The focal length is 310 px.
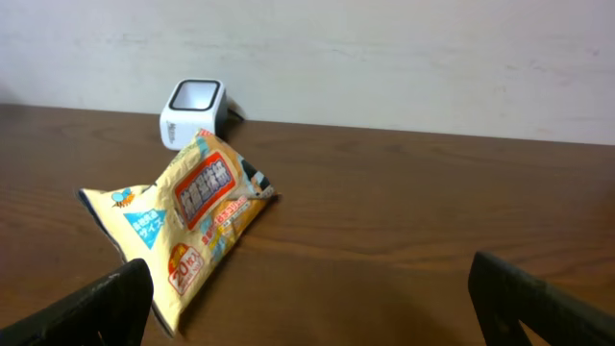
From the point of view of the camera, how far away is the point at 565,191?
436mm

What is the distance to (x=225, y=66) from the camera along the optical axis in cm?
58.5

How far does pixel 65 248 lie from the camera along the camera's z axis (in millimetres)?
324

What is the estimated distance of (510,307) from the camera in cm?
7.7

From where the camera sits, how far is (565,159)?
523mm

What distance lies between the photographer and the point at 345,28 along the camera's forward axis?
531mm

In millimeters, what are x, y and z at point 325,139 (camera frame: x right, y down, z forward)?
(37, -57, 562)

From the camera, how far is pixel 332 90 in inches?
23.18

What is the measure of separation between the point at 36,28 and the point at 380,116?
675 millimetres

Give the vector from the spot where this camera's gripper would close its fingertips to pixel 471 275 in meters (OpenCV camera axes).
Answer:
(0.051, -0.003, 0.000)

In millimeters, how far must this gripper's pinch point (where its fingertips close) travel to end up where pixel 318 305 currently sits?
197

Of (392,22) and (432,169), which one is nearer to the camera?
(432,169)

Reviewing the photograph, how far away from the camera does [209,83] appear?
0.542 metres

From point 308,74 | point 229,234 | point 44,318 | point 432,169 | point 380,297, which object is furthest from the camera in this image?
point 308,74

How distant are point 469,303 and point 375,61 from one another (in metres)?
0.419

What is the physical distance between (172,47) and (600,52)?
29.10 inches

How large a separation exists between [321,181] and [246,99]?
26.9 centimetres

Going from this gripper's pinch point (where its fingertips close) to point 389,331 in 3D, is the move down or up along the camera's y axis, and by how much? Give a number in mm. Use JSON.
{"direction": "down", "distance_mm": 96}

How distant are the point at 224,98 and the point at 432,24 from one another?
14.66 inches

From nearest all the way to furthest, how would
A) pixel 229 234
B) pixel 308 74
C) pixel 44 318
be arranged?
1. pixel 44 318
2. pixel 229 234
3. pixel 308 74

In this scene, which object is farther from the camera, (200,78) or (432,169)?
(200,78)

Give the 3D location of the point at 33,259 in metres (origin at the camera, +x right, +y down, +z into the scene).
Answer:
(-0.272, 0.089, 0.309)

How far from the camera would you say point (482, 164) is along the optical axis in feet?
1.635

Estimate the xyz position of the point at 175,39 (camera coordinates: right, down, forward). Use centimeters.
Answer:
(-23.8, -24.2, 56.9)

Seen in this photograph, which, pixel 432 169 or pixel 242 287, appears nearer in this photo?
pixel 242 287

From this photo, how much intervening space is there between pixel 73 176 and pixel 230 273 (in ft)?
1.005

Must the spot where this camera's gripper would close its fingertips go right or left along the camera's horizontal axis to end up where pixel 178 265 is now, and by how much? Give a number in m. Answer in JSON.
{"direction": "left", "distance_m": 0.098}
